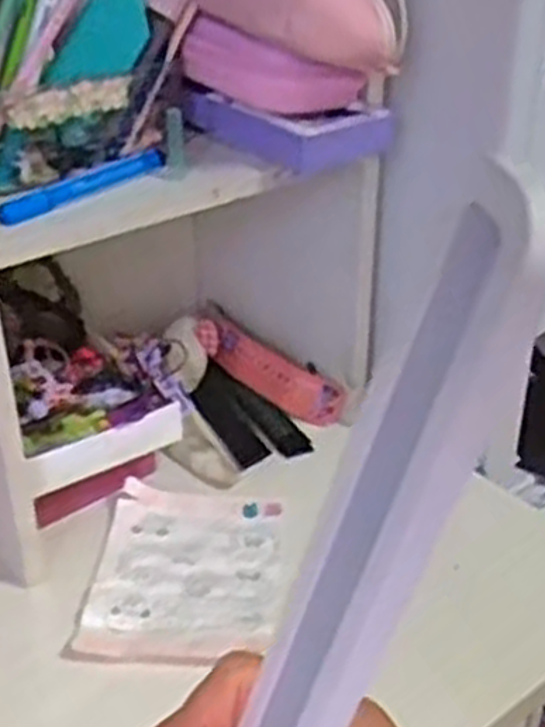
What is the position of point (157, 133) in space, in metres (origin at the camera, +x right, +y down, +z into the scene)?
(-0.073, -0.148, 0.705)

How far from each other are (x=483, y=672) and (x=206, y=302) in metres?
0.414

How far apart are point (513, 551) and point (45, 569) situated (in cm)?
34.7

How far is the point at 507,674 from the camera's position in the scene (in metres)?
0.817

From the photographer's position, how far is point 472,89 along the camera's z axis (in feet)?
2.366

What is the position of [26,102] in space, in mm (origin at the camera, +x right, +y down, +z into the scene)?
(-141, -150, 641)

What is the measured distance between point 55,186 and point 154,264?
0.993ft

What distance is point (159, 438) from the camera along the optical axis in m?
0.754

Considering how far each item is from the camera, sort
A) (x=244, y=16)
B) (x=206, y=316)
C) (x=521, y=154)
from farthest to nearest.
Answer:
1. (x=206, y=316)
2. (x=521, y=154)
3. (x=244, y=16)

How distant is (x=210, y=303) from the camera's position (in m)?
0.972

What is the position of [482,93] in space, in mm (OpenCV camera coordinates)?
(144, -183, 719)

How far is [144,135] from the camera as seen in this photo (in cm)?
70.4

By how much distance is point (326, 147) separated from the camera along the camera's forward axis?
684 mm

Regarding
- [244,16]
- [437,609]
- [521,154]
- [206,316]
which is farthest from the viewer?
[206,316]

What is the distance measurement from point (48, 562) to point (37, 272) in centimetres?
25.2

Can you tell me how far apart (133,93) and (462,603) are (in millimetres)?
453

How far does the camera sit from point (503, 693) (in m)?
0.824

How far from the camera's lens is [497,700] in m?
0.828

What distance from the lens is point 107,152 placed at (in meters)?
0.695

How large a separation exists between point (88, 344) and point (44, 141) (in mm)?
216

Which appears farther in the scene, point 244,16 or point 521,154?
point 521,154

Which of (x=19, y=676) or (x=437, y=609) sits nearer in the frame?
(x=19, y=676)

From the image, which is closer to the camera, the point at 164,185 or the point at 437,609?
the point at 164,185
